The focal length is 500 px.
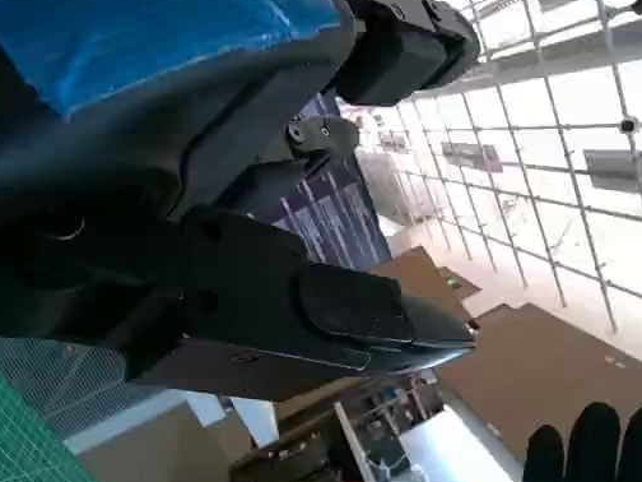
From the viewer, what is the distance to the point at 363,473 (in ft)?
8.01

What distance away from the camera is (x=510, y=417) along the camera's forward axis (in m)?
2.47

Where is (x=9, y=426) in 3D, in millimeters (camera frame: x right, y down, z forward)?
(-226, 135, 363)

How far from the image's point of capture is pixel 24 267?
6.4 cm

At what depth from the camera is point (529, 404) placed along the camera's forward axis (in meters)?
2.49

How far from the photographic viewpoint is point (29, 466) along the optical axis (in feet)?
1.19

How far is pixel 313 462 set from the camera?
259.8 centimetres

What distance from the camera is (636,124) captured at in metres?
2.66

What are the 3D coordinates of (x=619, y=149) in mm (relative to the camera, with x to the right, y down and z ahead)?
(1733, -528, 2838)

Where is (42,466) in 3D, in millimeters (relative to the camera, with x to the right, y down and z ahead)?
(-210, 170, 376)

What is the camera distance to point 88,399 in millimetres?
1369

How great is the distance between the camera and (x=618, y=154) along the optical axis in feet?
9.38
